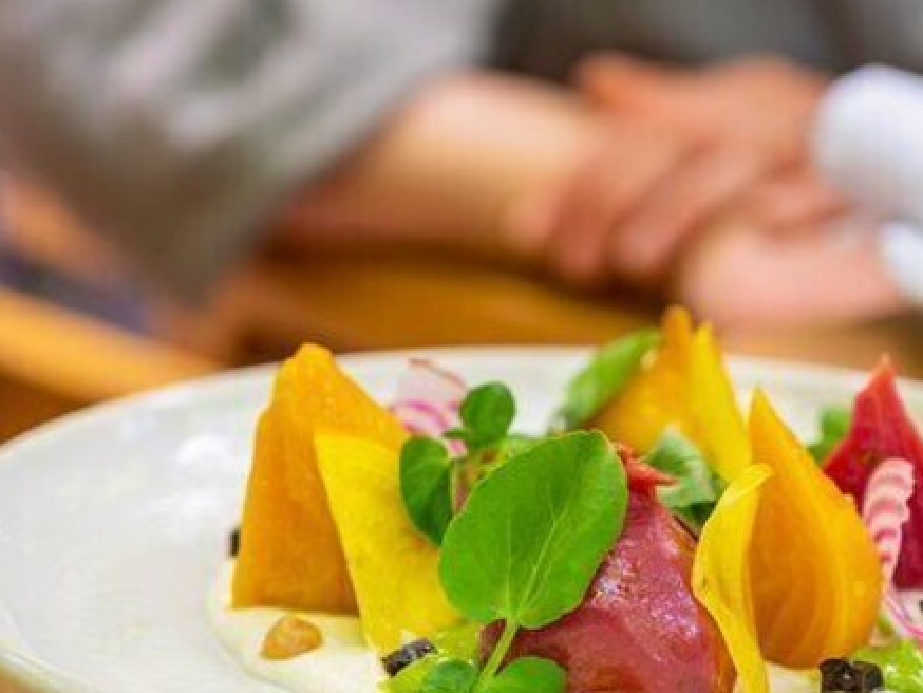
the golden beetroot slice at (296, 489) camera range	62.2 centimetres
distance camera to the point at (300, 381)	62.7 centimetres
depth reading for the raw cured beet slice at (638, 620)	58.1 centimetres
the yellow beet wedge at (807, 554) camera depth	60.1 centimetres
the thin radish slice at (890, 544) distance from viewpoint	62.5 centimetres
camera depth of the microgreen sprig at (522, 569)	58.0 centimetres
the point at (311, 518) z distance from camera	62.2 centimetres
